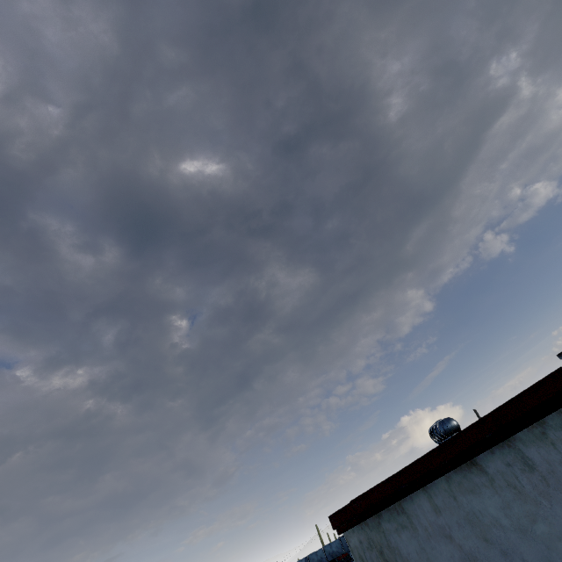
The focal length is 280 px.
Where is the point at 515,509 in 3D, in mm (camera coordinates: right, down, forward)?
(2388, 2334, 2867)

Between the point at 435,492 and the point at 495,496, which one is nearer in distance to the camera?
the point at 495,496

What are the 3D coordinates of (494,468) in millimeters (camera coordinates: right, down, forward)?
(2318, 2033, 3047)

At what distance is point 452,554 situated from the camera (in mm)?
3211

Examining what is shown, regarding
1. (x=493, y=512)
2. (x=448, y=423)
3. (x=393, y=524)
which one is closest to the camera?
(x=493, y=512)

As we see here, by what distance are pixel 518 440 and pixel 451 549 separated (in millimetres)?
1534

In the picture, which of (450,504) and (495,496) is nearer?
(495,496)

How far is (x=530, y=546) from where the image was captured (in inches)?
108

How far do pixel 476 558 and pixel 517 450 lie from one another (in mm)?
1283

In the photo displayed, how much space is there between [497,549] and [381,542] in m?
1.51

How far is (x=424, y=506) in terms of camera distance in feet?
11.5

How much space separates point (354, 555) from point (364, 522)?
0.54m

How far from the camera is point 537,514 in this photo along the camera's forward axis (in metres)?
2.74

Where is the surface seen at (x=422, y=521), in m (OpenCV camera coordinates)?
(1.77, 3.00, 3.51)

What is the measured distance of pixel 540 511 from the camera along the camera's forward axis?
107 inches

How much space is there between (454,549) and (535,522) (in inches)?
38.6

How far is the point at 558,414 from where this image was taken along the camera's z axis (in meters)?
2.74

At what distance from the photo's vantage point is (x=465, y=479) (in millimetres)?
3232

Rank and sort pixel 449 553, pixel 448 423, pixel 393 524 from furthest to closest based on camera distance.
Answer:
pixel 448 423, pixel 393 524, pixel 449 553

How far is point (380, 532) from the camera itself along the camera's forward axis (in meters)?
3.89

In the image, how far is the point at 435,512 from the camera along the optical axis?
342 cm

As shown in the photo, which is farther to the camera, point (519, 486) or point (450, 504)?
point (450, 504)

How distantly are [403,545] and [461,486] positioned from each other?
1.22m
